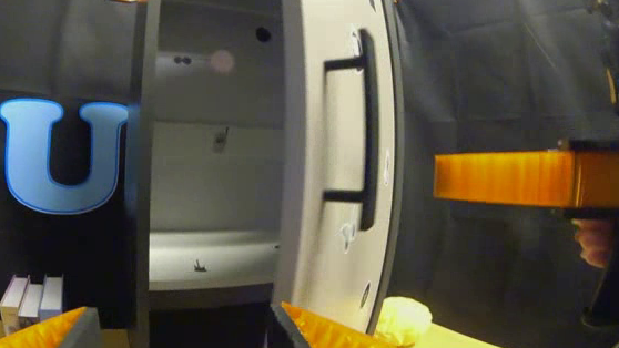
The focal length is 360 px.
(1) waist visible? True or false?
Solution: false
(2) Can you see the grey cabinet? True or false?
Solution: true
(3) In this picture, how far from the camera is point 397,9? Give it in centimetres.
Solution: 153.8 cm or so.
